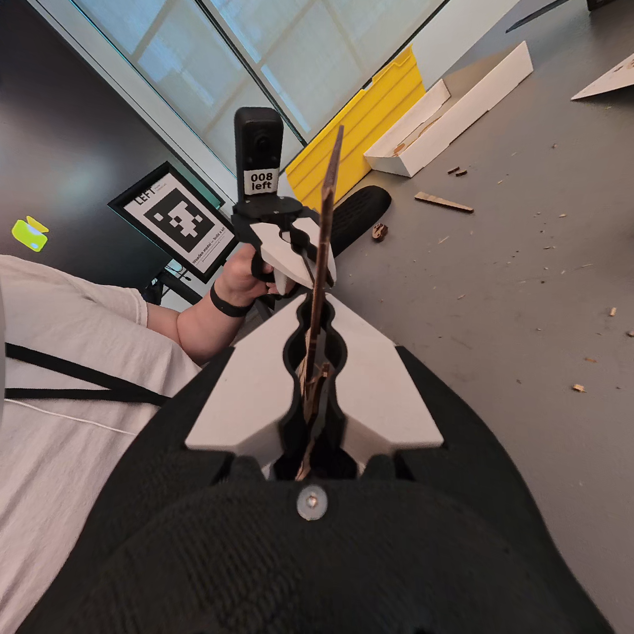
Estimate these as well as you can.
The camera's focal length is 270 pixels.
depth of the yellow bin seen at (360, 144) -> roughly 48.4 cm
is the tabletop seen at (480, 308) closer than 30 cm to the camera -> yes
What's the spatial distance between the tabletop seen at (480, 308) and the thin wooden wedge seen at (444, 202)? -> roughly 14.3 cm
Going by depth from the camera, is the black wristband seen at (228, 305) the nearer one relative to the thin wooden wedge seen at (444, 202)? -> no
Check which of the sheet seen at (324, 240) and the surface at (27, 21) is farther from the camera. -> the surface at (27, 21)
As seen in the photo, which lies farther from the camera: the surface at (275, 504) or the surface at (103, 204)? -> the surface at (103, 204)
